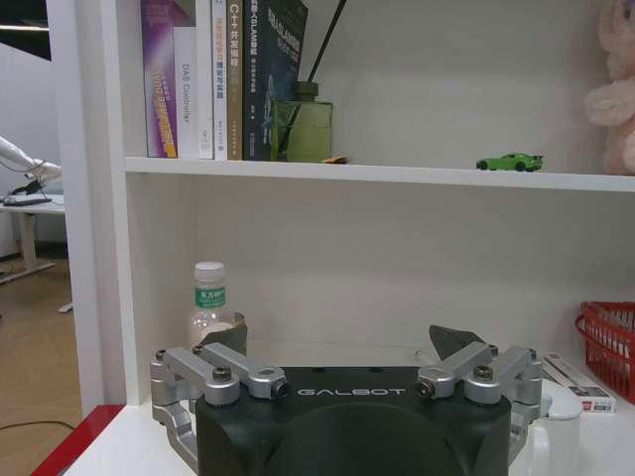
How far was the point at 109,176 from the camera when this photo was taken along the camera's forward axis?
745 mm

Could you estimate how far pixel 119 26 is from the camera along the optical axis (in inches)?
18.10

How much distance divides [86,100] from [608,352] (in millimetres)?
1002

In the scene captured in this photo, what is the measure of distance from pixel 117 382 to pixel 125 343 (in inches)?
14.74

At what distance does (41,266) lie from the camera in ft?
12.438

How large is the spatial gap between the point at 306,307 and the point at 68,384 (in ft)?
5.841

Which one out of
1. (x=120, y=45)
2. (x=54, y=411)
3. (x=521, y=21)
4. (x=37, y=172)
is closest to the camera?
(x=120, y=45)

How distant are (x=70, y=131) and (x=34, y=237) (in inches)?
158.62

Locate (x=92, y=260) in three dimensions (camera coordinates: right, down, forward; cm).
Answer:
(-44.9, 3.3, 76.9)

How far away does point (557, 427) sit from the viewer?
1.350 ft

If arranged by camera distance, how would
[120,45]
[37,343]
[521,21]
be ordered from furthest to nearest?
[37,343]
[521,21]
[120,45]

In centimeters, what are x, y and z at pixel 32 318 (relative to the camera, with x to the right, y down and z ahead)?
(-198.1, 51.8, 267.2)

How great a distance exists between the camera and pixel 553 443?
1.353 feet

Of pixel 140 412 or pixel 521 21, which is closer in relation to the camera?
pixel 140 412

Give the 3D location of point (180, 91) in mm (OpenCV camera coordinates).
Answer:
(-186, -203, 519)

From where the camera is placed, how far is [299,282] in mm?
753

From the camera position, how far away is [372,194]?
71.3 centimetres

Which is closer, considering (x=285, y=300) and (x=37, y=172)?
(x=285, y=300)

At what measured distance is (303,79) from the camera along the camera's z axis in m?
0.678

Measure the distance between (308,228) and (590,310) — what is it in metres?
0.519

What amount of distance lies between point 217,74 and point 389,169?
25.6 cm

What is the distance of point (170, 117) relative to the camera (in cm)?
52.8

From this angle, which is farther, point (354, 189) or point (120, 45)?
point (354, 189)
